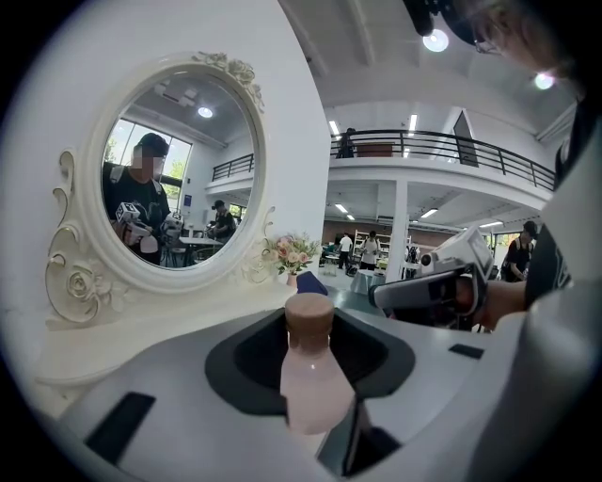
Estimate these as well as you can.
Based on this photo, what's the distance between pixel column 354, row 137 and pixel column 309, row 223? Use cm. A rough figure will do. 337
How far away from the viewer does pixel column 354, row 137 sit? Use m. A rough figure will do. 2.96
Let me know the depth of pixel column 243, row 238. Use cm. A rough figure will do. 45
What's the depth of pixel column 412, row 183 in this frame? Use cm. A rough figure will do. 231
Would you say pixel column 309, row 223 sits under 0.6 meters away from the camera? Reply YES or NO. NO
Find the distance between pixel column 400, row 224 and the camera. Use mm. 2347
